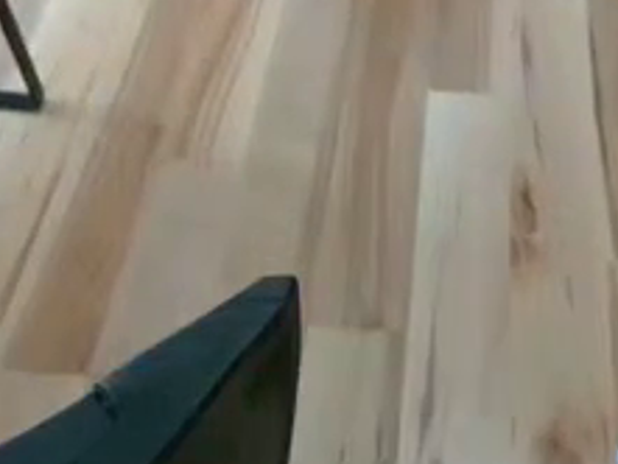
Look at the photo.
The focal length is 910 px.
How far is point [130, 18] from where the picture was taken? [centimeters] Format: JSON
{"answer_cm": 52.4}
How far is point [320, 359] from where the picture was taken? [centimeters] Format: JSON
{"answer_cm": 39.3}
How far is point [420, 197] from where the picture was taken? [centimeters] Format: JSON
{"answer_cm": 43.7}
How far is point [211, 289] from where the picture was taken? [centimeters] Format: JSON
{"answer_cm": 41.8}
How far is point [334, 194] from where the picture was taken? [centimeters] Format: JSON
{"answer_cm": 44.2}
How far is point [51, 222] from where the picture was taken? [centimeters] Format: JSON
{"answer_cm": 44.6}
